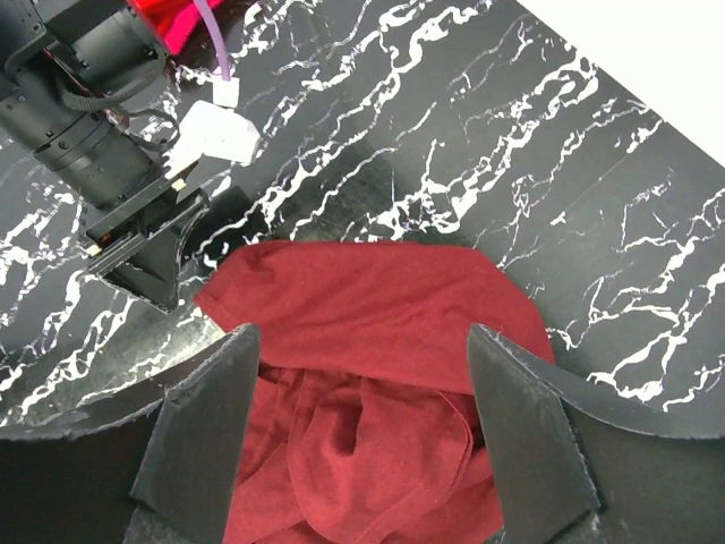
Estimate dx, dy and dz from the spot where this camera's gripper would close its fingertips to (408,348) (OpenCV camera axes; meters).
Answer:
(0.034, 0.036, 0.196)

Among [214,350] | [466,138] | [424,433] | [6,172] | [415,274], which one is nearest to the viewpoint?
[214,350]

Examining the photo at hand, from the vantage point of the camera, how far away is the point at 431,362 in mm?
338

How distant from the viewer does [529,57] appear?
16.60 inches

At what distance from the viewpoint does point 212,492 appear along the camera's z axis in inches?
4.14

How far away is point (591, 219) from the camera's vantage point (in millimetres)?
390

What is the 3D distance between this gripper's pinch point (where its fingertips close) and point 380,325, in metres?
0.207

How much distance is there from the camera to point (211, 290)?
0.419 m

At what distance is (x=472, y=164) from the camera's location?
0.413m

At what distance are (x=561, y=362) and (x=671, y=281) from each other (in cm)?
11.5

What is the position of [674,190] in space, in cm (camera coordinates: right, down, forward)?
(26.9, -7.5, 38.3)

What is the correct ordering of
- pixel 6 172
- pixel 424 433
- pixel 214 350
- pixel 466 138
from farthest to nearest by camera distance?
pixel 6 172
pixel 466 138
pixel 424 433
pixel 214 350

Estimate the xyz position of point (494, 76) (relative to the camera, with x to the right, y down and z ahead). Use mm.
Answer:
(122, -193, 424)

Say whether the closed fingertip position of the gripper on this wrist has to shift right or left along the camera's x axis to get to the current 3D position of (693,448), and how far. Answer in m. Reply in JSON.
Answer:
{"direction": "right", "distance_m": 0.037}

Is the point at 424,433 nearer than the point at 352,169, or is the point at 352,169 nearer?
the point at 424,433

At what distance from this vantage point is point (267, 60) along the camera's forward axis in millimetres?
462

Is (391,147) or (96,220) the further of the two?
(391,147)

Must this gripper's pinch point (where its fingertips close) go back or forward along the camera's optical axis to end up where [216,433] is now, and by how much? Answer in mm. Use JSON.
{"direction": "back", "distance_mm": 41}

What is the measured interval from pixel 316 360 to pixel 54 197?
35.1 cm

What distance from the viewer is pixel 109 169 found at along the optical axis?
1.021 ft

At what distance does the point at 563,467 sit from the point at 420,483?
0.251 m

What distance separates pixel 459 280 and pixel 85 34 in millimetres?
299

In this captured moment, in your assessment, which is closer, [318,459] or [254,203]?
[318,459]

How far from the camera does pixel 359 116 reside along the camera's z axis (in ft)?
1.434

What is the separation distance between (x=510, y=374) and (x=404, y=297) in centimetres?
25.4

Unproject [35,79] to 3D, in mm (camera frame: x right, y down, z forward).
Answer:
(-203, -120, 268)
